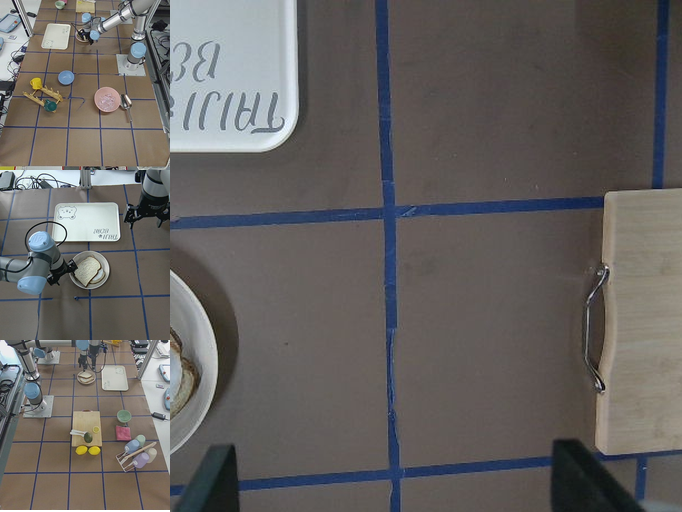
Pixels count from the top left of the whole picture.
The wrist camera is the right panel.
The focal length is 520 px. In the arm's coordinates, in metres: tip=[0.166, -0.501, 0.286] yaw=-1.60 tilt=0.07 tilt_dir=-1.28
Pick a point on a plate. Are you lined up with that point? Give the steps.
Plate: at (203, 349)
Going straight down, the gripper lands at: (344, 304)
Gap right in the image ≈ -0.121 m
Gap up in the image ≈ -0.033 m
Image right, in the arm's axes = (cos(yaw), sin(yaw)) = (cos(-1.60), sin(-1.60)) = (-0.029, -1.000)
Image up, in the arm's axes = (-sin(yaw), cos(yaw)) = (1.000, -0.029)
Move = gap right × image right + gap up × image up = -0.121 × (-0.029, -1.000) + (-0.033) × (1.000, -0.029) = (-0.029, 0.122) m
Goal = tip + move = (0.166, -0.501) + (-0.029, 0.122) = (0.137, -0.379) m
Length of the move = √((-0.029)² + 0.122²) = 0.125 m
Lined up (within 0.02 m)? 0.125 ≥ 0.02, so no
